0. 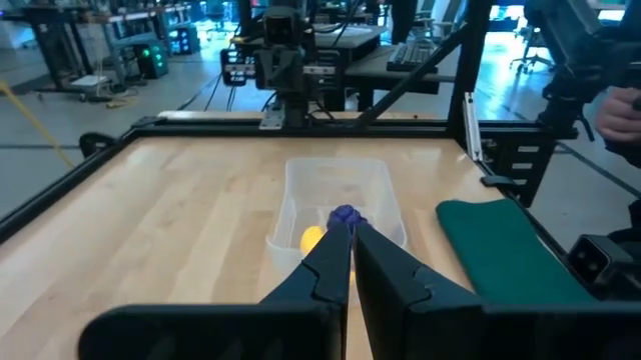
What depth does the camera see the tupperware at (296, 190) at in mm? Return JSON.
{"result_mm": 479}
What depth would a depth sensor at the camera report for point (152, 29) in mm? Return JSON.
{"result_mm": 4700}
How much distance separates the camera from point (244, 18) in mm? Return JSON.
{"result_mm": 1098}
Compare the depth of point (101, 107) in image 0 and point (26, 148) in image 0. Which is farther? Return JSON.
{"result": "point (101, 107) in image 0"}
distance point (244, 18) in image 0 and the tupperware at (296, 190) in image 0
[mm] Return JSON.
{"result_mm": 874}
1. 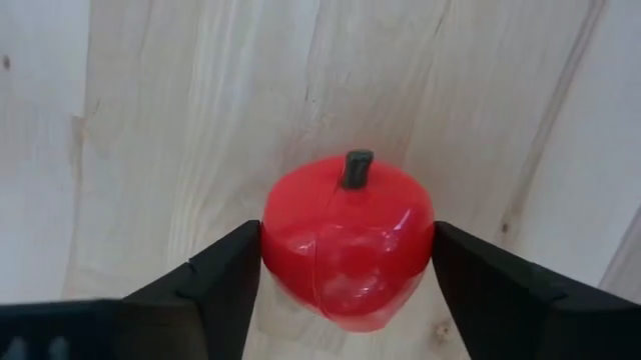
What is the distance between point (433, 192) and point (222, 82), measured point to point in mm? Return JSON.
{"result_mm": 95}
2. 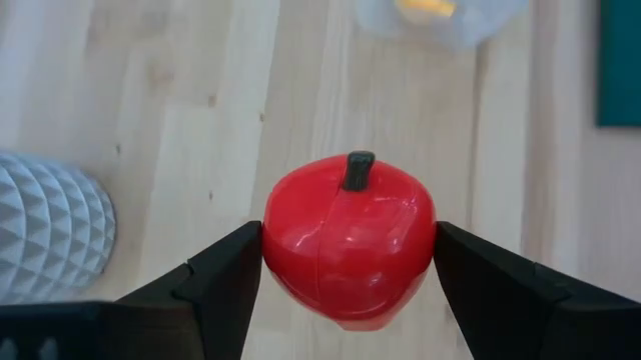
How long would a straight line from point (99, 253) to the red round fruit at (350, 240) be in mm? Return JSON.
{"result_mm": 275}
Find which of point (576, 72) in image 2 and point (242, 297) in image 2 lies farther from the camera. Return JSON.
{"result": "point (576, 72) in image 2"}
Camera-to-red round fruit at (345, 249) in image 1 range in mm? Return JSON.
{"result_mm": 86}
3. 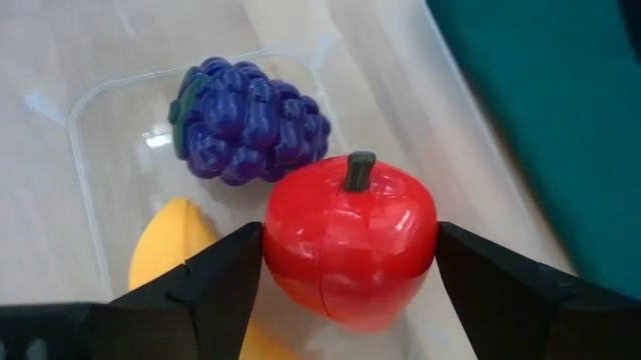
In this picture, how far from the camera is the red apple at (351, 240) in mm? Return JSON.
{"result_mm": 89}
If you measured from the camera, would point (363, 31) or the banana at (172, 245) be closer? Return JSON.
{"result": "banana at (172, 245)"}
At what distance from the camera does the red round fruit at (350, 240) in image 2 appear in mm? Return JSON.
{"result_mm": 86}
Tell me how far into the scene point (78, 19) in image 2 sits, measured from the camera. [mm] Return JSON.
{"result_mm": 315}
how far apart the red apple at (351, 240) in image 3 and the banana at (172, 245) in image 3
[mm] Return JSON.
{"result_mm": 64}
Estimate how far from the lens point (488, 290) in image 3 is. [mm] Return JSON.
{"result_mm": 79}
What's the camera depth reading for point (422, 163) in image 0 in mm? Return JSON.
{"result_mm": 624}
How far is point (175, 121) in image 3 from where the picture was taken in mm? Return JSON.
{"result_mm": 119}
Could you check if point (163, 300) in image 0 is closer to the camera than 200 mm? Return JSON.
{"result": false}
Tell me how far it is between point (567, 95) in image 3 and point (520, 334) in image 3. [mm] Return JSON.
{"result_mm": 162}
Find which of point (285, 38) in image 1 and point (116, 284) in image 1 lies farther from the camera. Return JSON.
{"result": "point (116, 284) in image 1"}
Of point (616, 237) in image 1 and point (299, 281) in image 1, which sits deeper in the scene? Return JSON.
{"result": "point (616, 237) in image 1"}
